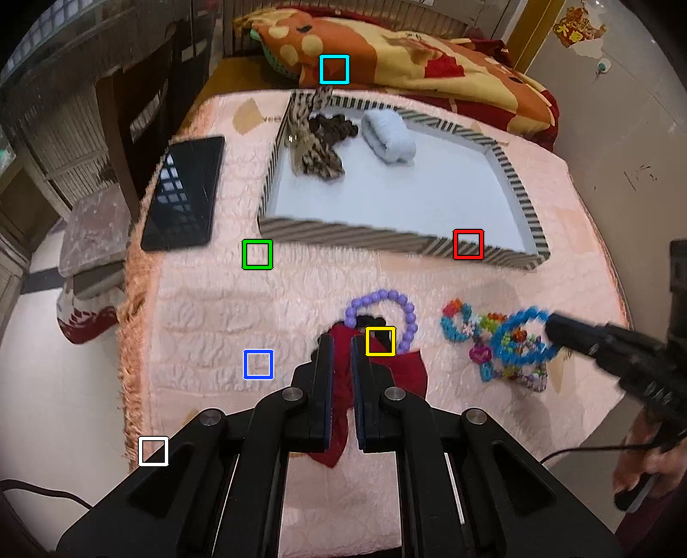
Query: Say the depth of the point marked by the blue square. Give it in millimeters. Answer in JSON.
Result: {"result_mm": 188}
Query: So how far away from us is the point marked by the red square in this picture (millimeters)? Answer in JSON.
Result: {"result_mm": 225}
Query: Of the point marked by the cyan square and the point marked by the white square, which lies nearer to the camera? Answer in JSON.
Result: {"result": "point marked by the white square"}
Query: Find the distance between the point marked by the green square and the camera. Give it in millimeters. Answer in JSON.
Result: {"result_mm": 222}
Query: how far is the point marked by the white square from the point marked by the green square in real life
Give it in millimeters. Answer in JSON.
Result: {"result_mm": 195}
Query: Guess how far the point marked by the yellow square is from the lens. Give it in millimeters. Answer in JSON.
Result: {"result_mm": 203}
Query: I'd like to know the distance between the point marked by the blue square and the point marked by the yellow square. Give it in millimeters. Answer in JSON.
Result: {"result_mm": 96}
